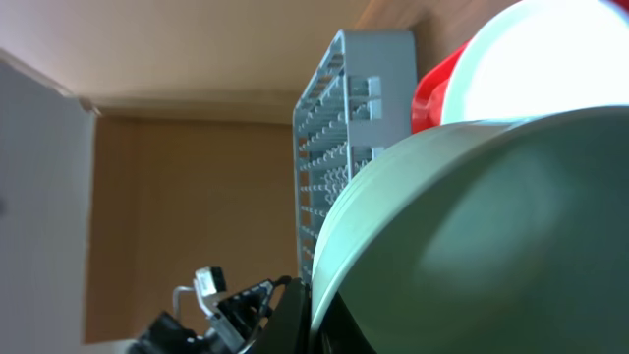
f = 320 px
What distance is the spot at pixel x=522, y=65 from the camera at, in centimeters?
roughly 25.9 centimeters
Depth reading at the spot at pixel x=173, y=162, in centimeters?
roughly 102.4 centimeters
Please tell me the depth of the spot at pixel x=124, y=301 as seen from the camera. I need it in centimeters.
roughly 94.1 centimeters
how much farther is the spot at pixel x=43, y=252 compared to the spot at pixel x=371, y=19
I need it in centimeters.
roughly 96.4 centimeters
I'm trying to figure out if the spot at pixel x=430, y=279 or the spot at pixel x=206, y=147 is closer to the camera. Which?
the spot at pixel x=430, y=279
From the spot at pixel x=124, y=301, how far is the spot at pixel x=206, y=147, in centimeters?
roughly 52.6 centimeters
